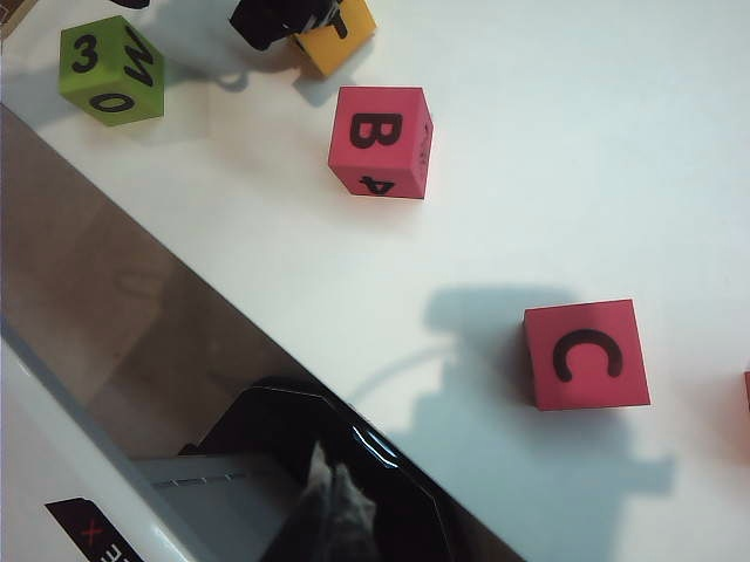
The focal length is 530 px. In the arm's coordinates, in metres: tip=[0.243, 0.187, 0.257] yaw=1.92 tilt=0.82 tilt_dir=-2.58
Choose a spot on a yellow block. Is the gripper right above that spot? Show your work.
Yellow block: at (339, 42)
Spot straight below the gripper: (455, 436)
Error right in the image ≈ -0.072 m
Error up in the image ≈ 0.255 m
Image right, in the arm's axes = (cos(yaw), sin(yaw)) = (cos(1.92), sin(1.92)) = (-0.342, 0.940)
Image up, in the arm's axes = (-sin(yaw), cos(yaw)) = (-0.940, -0.342)
Move = error right * image right + error up * image up = -0.072 * (-0.342, 0.940) + 0.255 * (-0.940, -0.342) = (-0.215, -0.155) m
Target = tip + move = (0.243, 0.187) + (-0.215, -0.155) = (0.028, 0.032) m
Length of the move = sqrt((-0.215)^2 + (-0.155)^2) = 0.265 m
Lined up (within 0.02 m)? 0.265 >= 0.02, so no
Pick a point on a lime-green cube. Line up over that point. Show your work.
Lime-green cube: at (111, 70)
Spot straight below the gripper: (455, 436)
Error right in the image ≈ -0.223 m
Error up in the image ≈ 0.235 m
Image right, in the arm's axes = (cos(yaw), sin(yaw)) = (cos(1.92), sin(1.92)) = (-0.342, 0.940)
Image up, in the arm's axes = (-sin(yaw), cos(yaw)) = (-0.940, -0.342)
Move = error right * image right + error up * image up = -0.223 * (-0.342, 0.940) + 0.235 * (-0.940, -0.342) = (-0.145, -0.290) m
Target = tip + move = (0.243, 0.187) + (-0.145, -0.290) = (0.098, -0.103) m
Length of the move = sqrt((-0.145)^2 + (-0.290)^2) = 0.324 m
Already lined up (within 0.02 m)? 0.324 >= 0.02, so no
